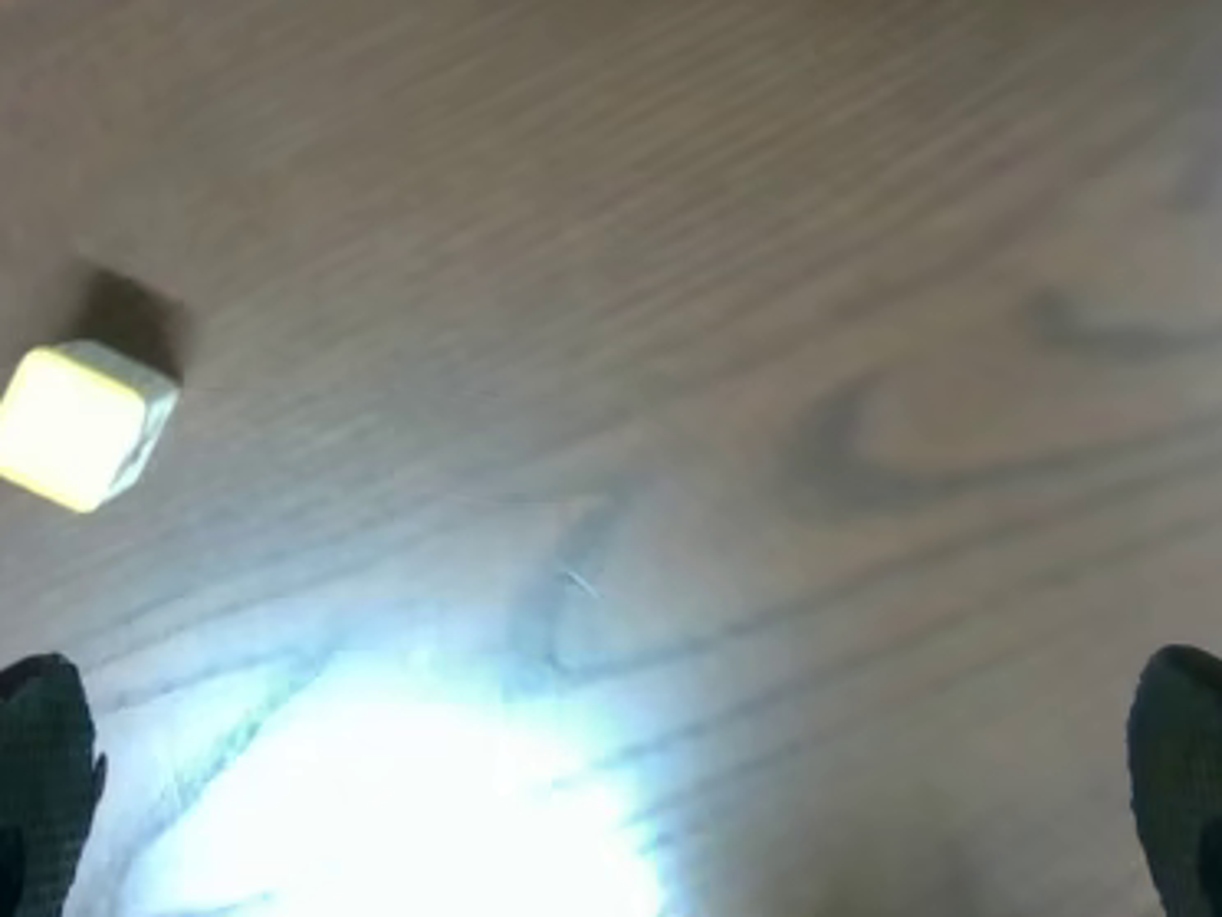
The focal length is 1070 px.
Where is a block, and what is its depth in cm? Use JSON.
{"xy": [73, 428], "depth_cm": 24.9}
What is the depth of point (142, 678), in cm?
28.5
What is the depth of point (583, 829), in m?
0.299
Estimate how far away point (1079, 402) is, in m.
0.301
